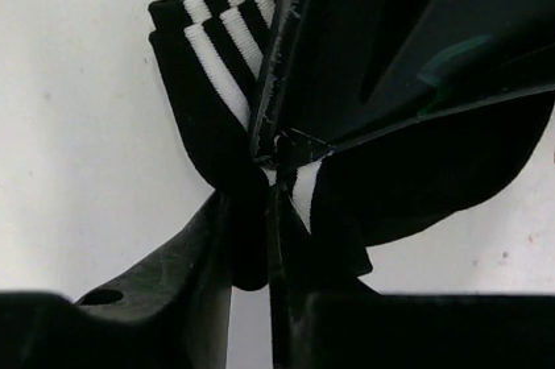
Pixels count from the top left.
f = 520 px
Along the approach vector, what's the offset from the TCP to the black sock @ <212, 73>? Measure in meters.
Around 0.016 meters.
